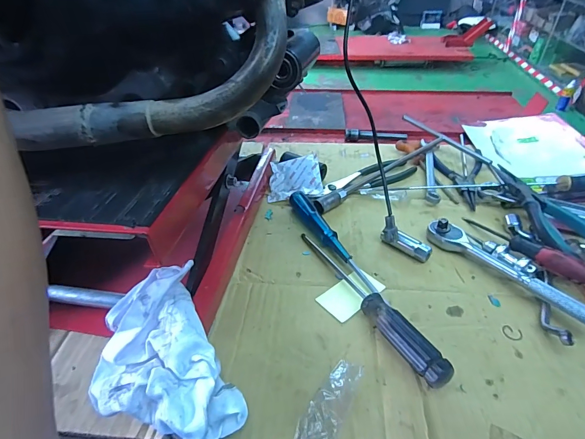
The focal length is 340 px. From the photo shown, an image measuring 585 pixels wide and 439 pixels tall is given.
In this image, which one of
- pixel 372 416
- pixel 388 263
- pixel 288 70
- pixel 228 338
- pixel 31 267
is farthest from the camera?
pixel 388 263

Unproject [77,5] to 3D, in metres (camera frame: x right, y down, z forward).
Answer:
(-0.143, -0.142, 0.227)

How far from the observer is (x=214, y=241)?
0.41m

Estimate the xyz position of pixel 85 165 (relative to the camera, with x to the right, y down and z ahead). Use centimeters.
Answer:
(-18.1, -4.7, 29.8)

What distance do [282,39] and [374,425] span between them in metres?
0.32

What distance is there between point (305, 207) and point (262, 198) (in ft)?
0.31

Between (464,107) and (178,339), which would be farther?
(464,107)

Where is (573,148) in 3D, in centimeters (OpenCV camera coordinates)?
(49.9, -12.6, 60.6)

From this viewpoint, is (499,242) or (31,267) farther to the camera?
(499,242)

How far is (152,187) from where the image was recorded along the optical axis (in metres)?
0.28

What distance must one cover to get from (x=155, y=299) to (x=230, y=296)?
0.10 metres

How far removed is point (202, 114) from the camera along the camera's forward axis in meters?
0.25

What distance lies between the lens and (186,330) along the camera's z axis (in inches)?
11.50

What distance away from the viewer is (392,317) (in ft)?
1.09

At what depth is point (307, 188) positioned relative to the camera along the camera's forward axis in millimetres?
533

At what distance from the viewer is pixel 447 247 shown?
1.404 feet

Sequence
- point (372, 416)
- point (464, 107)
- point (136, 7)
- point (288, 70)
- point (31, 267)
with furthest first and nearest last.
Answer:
point (464, 107), point (288, 70), point (372, 416), point (136, 7), point (31, 267)

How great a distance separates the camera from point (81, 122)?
0.842ft

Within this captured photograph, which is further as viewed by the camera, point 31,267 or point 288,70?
point 288,70

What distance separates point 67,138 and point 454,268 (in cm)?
41.7

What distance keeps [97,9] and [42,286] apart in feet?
0.61

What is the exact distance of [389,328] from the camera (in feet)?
1.08

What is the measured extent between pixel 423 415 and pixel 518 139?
57.2 cm
